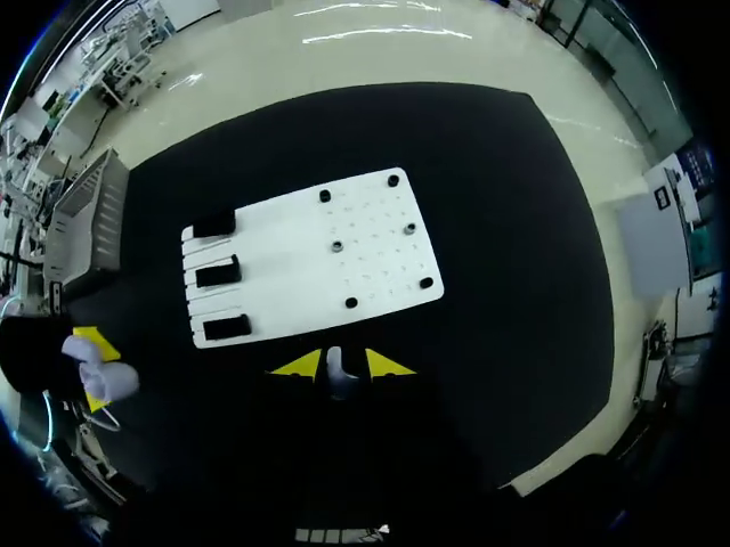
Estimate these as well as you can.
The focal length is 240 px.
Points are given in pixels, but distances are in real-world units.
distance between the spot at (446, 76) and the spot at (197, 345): 23.0 inches
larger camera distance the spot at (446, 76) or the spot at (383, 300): The spot at (446, 76)
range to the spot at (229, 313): 9.7 inches
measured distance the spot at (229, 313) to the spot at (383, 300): 6.8 inches
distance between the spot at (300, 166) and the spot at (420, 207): 6.1 inches
